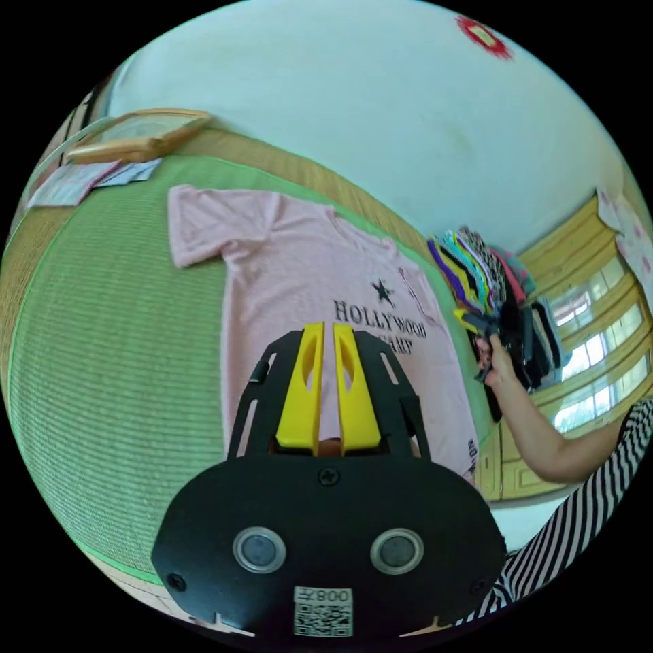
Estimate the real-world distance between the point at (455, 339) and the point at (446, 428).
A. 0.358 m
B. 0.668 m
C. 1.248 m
A
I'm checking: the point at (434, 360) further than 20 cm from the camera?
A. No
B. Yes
B
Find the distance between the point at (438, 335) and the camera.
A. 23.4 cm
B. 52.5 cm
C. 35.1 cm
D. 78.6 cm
B
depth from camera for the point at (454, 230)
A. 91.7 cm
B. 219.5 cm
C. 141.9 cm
A
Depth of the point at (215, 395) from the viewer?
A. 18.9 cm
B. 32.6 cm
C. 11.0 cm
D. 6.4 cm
A
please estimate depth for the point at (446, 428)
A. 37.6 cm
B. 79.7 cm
A
